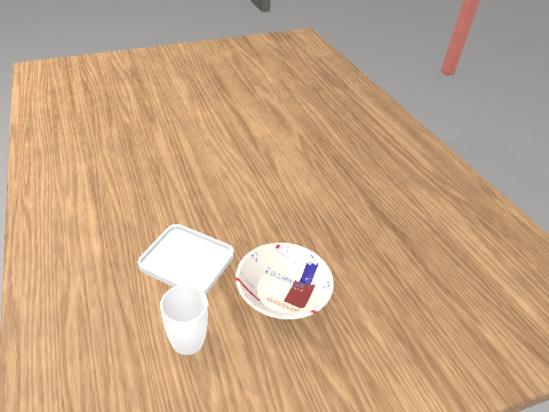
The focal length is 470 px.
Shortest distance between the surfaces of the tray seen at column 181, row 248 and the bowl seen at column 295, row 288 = 37 mm
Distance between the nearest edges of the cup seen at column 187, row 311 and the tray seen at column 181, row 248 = 47 mm
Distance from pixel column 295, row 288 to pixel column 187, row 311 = 158 mm
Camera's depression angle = 42°
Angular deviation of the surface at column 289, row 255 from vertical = 43°
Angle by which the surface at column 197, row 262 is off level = 0°
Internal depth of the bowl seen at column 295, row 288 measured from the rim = 27 mm
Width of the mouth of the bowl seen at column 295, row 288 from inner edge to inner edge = 124 mm
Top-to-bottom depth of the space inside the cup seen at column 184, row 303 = 74 mm
